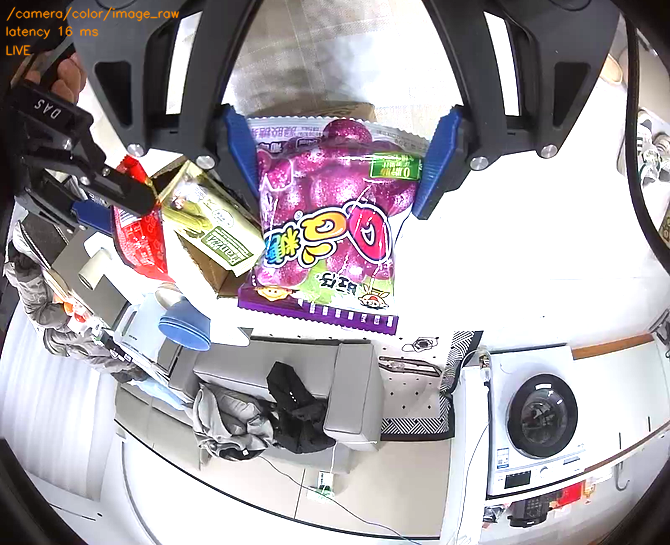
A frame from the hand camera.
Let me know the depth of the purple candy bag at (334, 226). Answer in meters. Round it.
0.1 metres
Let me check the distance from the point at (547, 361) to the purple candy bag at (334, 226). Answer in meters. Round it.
2.1 metres
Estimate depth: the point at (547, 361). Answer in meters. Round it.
1.4 metres
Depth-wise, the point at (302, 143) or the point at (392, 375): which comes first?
The point at (302, 143)
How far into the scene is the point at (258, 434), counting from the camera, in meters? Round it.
1.7 metres
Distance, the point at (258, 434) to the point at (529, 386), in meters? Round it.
2.1 metres
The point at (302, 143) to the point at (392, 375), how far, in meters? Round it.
2.2 metres
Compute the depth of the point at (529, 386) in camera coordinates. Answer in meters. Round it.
1.3 metres
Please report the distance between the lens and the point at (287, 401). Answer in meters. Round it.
1.5 metres
